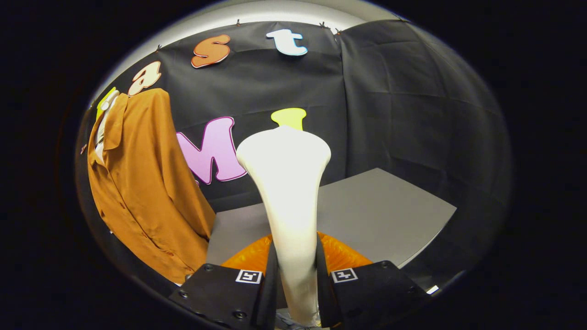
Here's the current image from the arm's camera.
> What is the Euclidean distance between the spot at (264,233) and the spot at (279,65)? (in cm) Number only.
80.2
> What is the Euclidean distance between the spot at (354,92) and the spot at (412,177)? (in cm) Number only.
63.7
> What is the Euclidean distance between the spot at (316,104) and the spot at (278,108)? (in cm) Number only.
21.8
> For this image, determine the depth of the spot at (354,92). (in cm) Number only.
73.1
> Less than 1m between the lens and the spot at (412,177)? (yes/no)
Yes.
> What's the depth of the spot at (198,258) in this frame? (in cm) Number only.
20.4
